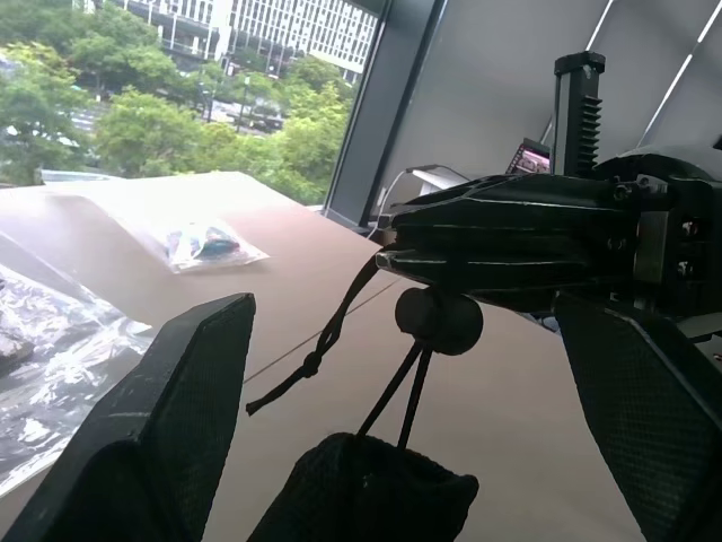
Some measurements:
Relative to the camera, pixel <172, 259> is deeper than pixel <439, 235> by three hundred sixty-six millimetres.
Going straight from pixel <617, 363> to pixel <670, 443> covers sixteen millimetres.
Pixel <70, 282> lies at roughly three hundred seventy-five millimetres from the camera.
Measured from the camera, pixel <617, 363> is seventy-seven millimetres away.
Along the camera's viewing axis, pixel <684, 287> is one hundred ten millimetres out.
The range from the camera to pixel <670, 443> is sixty-four millimetres.
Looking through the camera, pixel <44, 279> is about three hundred sixty-two millimetres away.
